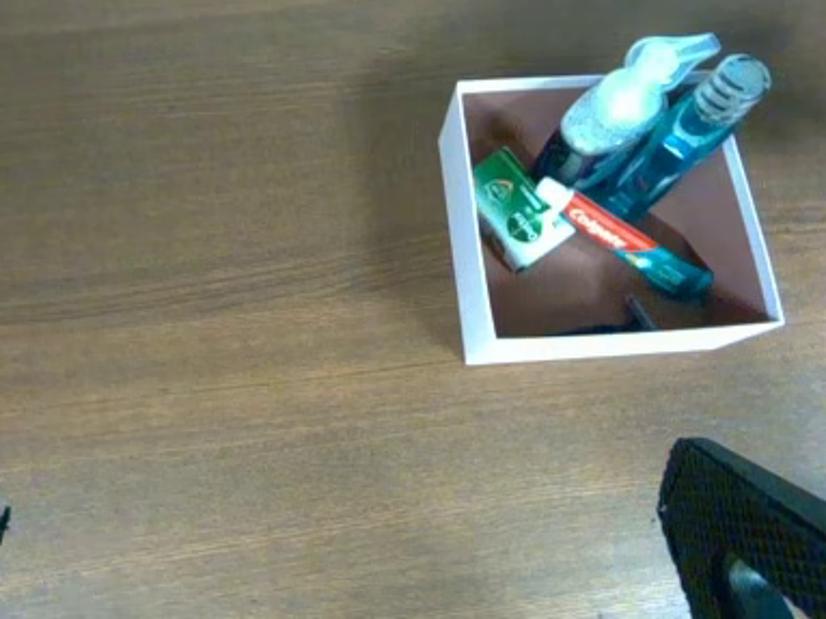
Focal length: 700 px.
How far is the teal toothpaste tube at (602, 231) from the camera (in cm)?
53.0
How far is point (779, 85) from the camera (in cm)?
61.5
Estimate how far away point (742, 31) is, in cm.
63.4
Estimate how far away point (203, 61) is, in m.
0.621
